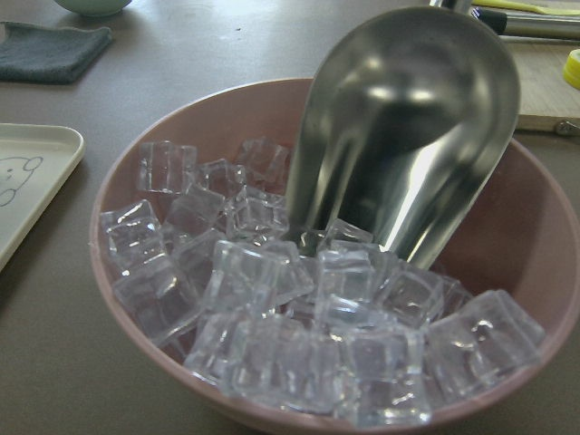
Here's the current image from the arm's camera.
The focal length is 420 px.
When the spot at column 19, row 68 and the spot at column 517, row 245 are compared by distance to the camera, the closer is the spot at column 517, row 245.
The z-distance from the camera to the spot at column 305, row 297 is 6.5 inches.
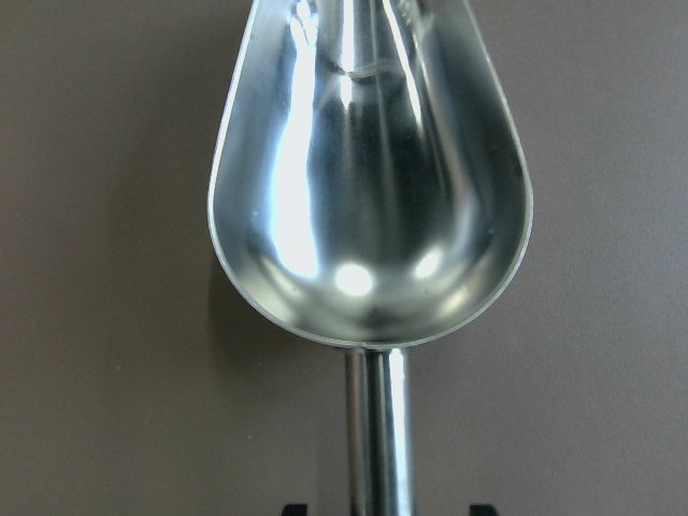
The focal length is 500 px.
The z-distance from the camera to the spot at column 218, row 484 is 7.2 inches.
